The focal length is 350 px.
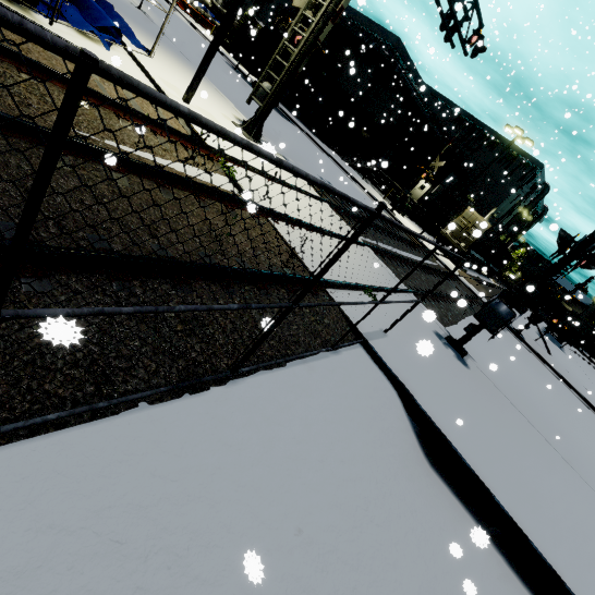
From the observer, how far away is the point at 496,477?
5.41m

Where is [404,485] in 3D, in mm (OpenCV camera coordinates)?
(1327, 2329, 4379)

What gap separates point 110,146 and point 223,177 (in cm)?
287

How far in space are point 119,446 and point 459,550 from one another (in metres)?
2.82

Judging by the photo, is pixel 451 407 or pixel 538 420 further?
pixel 538 420

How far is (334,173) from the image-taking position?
2389cm

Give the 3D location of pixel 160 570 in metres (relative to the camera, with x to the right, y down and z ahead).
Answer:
(-0.80, 1.59, 2.03)

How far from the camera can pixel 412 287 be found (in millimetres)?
12476

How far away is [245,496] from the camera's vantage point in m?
2.69

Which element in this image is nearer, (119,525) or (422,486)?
(119,525)

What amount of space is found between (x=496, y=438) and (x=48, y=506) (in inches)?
279

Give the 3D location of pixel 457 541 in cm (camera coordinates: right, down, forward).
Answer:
(200, 306, 446)

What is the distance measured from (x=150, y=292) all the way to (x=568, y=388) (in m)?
24.9

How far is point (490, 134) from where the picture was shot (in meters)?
53.1

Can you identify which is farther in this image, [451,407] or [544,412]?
[544,412]

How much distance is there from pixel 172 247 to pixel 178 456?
8.36 ft

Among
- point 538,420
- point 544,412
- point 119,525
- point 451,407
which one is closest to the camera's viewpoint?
point 119,525

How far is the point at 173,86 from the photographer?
1057 centimetres

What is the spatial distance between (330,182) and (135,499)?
63.4 feet

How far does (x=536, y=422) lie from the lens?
10.5 metres

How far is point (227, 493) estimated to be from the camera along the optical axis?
102 inches

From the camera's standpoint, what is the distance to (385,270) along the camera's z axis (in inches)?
429

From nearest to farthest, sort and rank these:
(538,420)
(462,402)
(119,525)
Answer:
1. (119,525)
2. (462,402)
3. (538,420)
